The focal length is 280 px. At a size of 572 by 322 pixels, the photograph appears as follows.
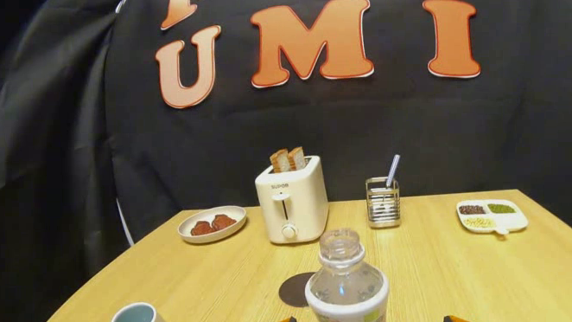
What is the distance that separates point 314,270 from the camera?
1.386 feet

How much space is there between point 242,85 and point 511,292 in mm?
853

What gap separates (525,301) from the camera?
209mm

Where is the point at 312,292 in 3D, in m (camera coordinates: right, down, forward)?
(0.012, 0.093, 0.159)

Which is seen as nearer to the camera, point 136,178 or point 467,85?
point 467,85

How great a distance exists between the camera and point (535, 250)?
0.996 feet

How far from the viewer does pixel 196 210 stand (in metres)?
0.96

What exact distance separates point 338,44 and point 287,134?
31.6 cm

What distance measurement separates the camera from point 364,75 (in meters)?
0.69

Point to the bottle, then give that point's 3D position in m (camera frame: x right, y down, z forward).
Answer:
(352,317), at (0.035, 0.106, 0.141)

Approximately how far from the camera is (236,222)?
0.71m

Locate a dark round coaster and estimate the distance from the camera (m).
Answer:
[297,290], 0.374 m

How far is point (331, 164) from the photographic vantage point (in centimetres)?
76.4

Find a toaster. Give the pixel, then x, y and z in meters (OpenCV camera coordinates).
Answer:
[292, 200], at (0.011, 0.083, 0.524)

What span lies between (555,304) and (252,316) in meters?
0.41

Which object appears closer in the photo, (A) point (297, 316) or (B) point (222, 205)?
(A) point (297, 316)

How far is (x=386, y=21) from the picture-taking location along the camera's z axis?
2.123 feet

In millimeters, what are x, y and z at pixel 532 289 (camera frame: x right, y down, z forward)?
(310, 185, 224)

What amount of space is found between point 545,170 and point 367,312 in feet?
2.53

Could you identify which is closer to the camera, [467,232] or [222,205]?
[467,232]
